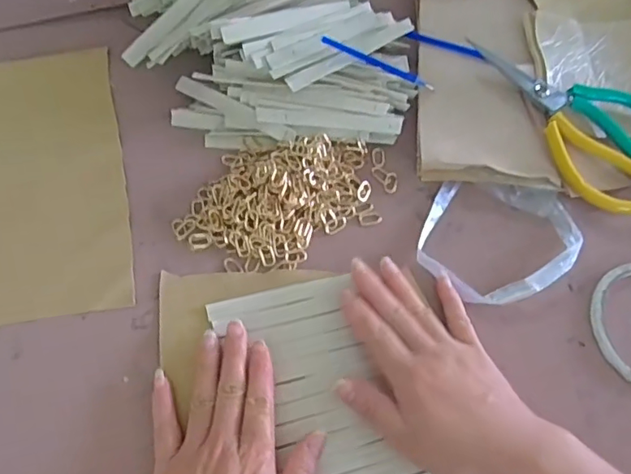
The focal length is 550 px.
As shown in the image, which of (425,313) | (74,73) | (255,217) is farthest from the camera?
(74,73)

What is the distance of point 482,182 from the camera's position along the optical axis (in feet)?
1.43

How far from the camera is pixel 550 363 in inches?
15.27

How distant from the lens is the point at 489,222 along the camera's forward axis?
0.43m

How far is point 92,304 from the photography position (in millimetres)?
394

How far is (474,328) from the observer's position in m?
0.39

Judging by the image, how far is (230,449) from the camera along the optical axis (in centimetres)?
32.8

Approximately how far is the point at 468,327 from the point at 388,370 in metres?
0.07

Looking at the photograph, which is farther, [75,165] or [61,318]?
[75,165]

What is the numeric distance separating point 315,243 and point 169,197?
0.12 m

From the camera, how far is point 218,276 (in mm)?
405

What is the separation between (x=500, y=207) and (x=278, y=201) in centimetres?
17.4

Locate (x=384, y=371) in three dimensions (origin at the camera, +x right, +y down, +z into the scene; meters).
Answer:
(0.044, 0.086, 0.349)

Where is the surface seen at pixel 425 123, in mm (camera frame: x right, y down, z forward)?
(90, -93, 454)

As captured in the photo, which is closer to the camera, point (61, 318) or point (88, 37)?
point (61, 318)

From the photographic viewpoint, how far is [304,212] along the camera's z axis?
419mm

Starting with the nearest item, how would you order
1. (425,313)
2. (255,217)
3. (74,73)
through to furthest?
(425,313)
(255,217)
(74,73)

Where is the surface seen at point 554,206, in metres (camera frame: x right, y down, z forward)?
(0.188, -0.024, 0.434)

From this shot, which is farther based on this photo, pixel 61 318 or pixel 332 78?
pixel 332 78

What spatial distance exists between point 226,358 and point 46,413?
125mm

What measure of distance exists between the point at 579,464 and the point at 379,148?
0.27m

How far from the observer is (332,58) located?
1.454 ft

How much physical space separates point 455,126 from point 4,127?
0.37m
